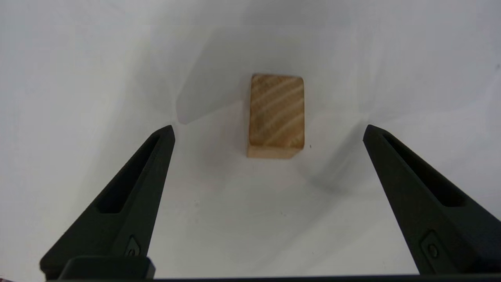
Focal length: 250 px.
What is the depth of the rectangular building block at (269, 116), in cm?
11.6
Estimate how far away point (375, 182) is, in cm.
15.7
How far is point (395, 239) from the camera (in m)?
0.19
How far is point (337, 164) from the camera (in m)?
0.15
